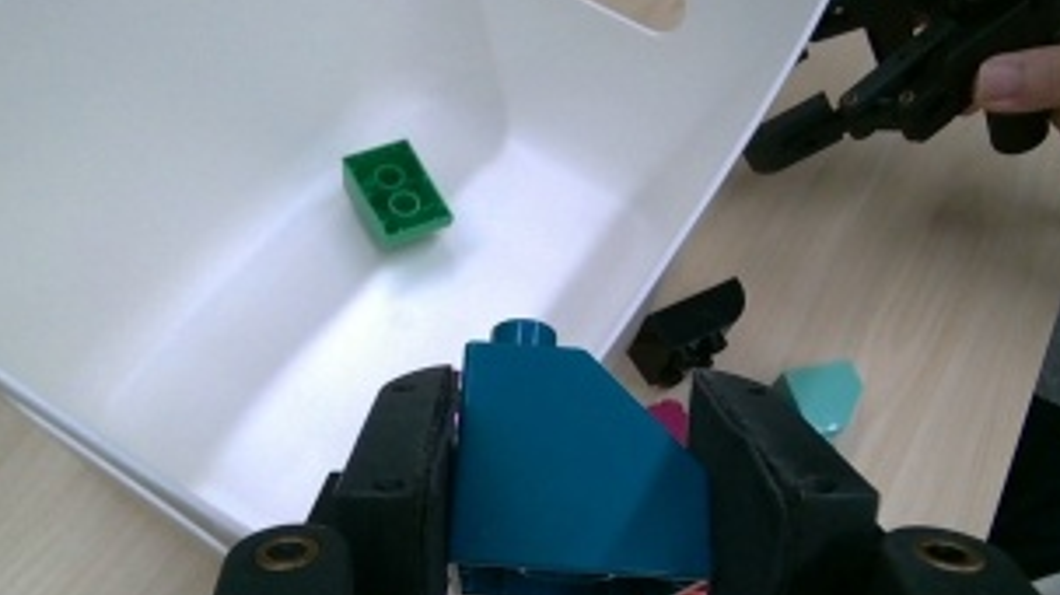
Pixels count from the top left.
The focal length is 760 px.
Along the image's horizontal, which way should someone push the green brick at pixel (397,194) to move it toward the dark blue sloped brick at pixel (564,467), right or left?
right
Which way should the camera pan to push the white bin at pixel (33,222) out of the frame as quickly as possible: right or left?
right
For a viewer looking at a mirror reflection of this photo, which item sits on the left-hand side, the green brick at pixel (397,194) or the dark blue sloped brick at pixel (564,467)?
the dark blue sloped brick
